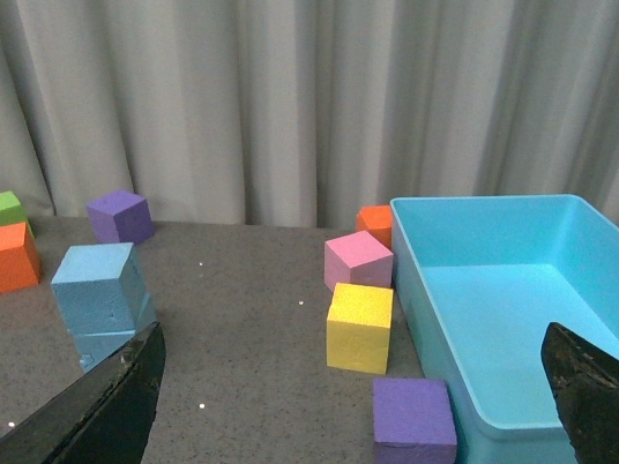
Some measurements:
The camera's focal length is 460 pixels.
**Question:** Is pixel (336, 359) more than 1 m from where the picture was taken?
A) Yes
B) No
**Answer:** B

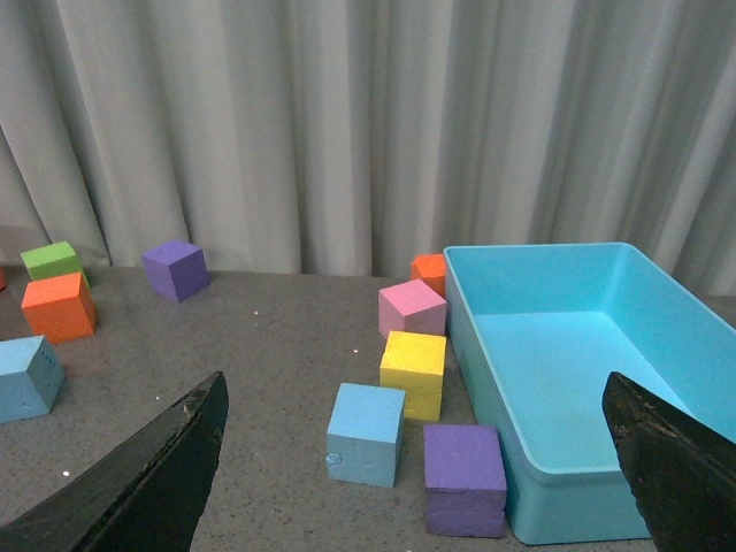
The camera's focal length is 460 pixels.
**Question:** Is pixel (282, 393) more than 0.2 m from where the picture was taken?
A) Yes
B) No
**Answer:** A

